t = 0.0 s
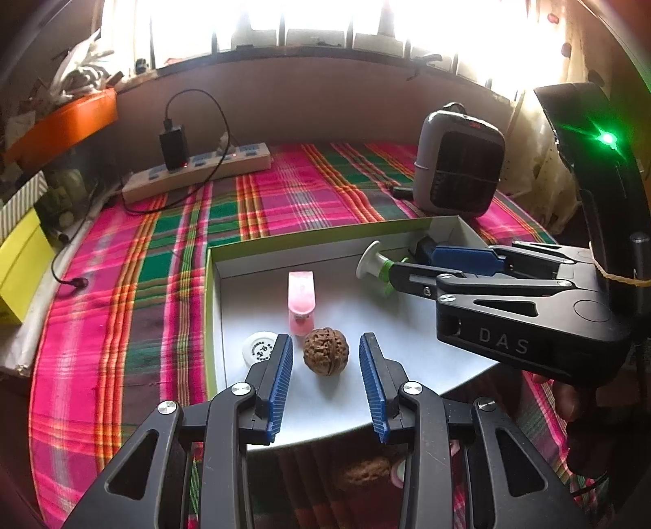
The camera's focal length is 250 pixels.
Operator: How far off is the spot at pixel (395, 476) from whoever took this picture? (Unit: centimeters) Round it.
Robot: I'd say 9 centimetres.
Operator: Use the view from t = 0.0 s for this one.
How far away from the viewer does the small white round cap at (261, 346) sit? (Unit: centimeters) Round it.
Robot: Somewhere near 14 centimetres.
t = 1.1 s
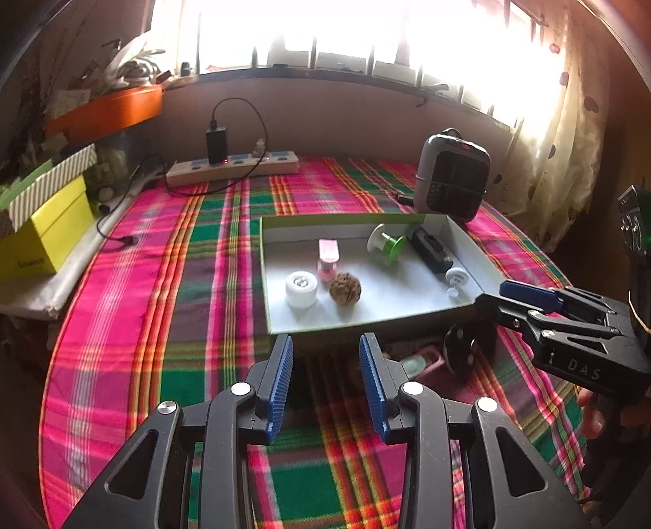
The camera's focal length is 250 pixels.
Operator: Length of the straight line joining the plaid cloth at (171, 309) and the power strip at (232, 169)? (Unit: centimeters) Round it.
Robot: Roughly 31 centimetres.
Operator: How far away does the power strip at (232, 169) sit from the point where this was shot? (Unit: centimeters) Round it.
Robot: Its depth is about 40 centimetres.
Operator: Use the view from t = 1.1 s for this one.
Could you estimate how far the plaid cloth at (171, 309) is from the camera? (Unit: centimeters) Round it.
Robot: 20 centimetres.
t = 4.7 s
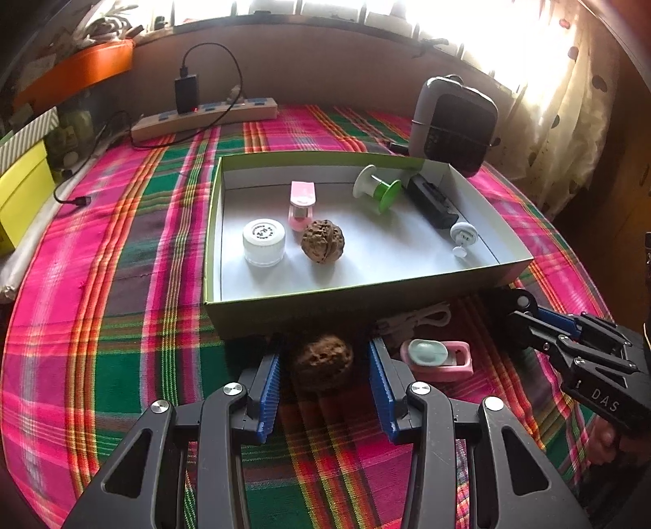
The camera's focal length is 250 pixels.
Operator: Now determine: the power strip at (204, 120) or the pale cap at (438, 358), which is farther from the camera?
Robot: The farther one is the power strip.
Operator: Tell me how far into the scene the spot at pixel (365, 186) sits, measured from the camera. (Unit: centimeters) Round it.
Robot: Roughly 20 centimetres.
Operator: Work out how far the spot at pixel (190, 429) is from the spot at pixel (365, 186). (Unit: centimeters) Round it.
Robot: About 20 centimetres.
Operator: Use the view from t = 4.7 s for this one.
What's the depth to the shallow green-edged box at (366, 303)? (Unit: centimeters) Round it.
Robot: 13 centimetres.
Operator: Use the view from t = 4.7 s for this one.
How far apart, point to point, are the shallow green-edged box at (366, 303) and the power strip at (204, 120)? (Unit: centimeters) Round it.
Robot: roughly 39 centimetres
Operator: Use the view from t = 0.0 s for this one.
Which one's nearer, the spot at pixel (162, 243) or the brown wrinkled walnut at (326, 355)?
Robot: The brown wrinkled walnut at (326, 355).
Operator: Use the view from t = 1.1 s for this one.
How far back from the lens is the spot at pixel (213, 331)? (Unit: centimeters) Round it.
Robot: I'd estimate 19 centimetres.
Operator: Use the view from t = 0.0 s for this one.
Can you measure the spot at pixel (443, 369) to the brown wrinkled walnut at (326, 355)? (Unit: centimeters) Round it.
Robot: Close to 9 centimetres.
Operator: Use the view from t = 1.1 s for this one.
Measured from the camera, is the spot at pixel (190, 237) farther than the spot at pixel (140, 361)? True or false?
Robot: true
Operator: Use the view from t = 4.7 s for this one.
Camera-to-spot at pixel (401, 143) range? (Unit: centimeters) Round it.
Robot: Close to 36 centimetres.
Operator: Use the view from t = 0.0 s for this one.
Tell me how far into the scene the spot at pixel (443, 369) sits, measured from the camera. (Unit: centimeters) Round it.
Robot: 16 centimetres.
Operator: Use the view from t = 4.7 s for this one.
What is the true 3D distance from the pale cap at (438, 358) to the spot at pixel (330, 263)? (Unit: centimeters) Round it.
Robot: That's roughly 9 centimetres.
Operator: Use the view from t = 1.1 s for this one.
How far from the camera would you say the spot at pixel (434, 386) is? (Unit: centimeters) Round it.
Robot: Somewhere near 17 centimetres.
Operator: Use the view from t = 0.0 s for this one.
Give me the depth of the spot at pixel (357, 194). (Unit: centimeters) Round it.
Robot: Roughly 31 centimetres.
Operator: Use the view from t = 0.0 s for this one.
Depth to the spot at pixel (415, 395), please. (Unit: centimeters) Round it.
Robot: The camera is 7 centimetres from the spot at pixel (415, 395).
